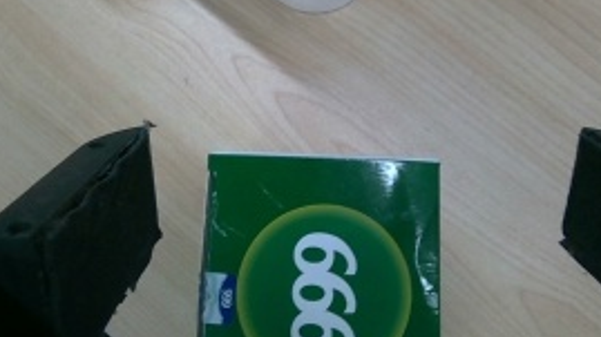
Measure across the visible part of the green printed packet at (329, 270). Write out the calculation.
Actual size: about 7.3 cm
Edges: (204, 270), (439, 270)
Apparent size = 439 - 204 = 235 px
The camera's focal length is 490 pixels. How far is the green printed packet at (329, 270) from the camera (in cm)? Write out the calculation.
Distance from the camera = focal length * actual size / apparent size = 490 * 7.3 / 235 = 15.2 cm
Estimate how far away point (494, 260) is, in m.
0.228
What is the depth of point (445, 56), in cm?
24.5
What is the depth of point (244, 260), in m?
0.149
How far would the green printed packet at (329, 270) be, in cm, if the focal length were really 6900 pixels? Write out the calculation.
Distance from the camera = focal length * actual size / apparent size = 6900 * 7.3 / 235 = 214.3 cm
